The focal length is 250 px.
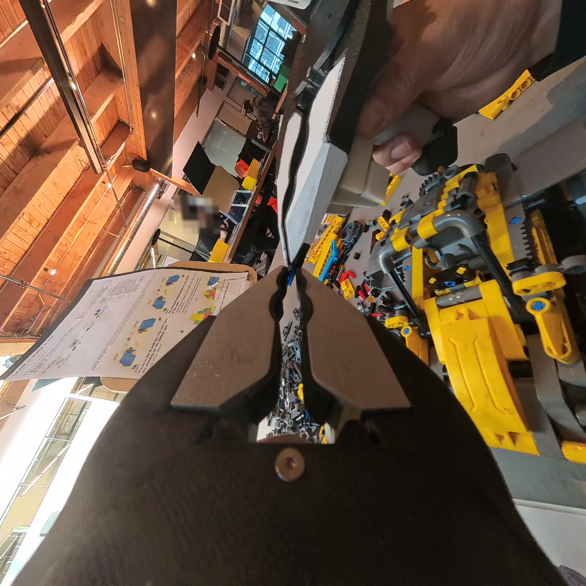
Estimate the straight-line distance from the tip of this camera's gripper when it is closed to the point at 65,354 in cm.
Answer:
57.0

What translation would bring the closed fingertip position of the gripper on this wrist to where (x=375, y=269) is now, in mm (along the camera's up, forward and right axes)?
(4, 46, 67)

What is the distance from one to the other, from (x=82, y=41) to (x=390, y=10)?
564.2 cm

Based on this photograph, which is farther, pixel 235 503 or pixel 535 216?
pixel 535 216

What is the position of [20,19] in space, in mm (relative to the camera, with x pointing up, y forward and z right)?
(2946, 2644, -2926)

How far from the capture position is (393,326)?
163 millimetres

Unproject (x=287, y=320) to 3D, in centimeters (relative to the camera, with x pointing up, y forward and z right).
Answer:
(-5.4, 47.7, -1.1)

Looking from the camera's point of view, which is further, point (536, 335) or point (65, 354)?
point (65, 354)

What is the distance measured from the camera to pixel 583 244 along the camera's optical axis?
4.95 inches

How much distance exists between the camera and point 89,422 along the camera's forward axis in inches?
190.59

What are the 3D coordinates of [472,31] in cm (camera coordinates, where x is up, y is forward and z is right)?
(13.3, 12.5, 9.1)

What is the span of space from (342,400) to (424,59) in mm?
171

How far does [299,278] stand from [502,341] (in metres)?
0.103

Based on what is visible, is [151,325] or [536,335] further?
[151,325]

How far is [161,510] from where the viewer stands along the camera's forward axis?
44 millimetres

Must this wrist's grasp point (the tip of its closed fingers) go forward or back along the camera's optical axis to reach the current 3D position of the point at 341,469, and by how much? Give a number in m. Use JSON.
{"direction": "back", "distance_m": 0.103}

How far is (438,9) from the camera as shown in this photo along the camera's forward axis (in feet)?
0.403

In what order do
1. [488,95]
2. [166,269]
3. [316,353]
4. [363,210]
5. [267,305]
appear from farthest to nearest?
[166,269] → [363,210] → [488,95] → [267,305] → [316,353]

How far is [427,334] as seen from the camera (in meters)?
0.152

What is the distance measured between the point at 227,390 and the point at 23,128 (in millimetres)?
5146

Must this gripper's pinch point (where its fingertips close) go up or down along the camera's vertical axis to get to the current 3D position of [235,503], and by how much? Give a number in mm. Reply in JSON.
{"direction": "down", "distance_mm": 53}

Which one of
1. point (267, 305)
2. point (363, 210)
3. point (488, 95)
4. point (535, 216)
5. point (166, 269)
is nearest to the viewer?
point (267, 305)

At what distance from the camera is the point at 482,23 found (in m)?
0.124

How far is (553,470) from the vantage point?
0.387 ft

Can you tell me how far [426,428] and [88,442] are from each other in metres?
6.565

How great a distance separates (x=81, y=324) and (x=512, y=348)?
711mm

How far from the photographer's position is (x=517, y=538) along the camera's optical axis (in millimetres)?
44
